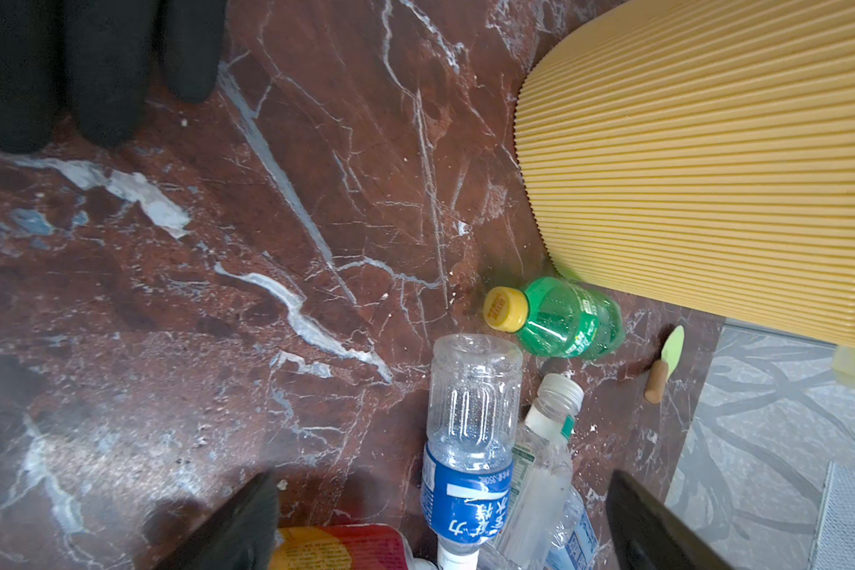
- Suppose the black glove is to be moved into the yellow cap near (505, 311)'s column of the photo. Is the needed shift toward the right? Answer in JSON.
- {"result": "yes"}
- If the black glove were pushed a little toward the right edge of the frame, would it get farther from the centre? Answer in JSON.
- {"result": "no"}
- If this photo were converted to a disparity image with closer points shown lighter, which would be darker, the yellow cap near (505, 311) or the black glove? Answer in JSON.
- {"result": "the yellow cap"}
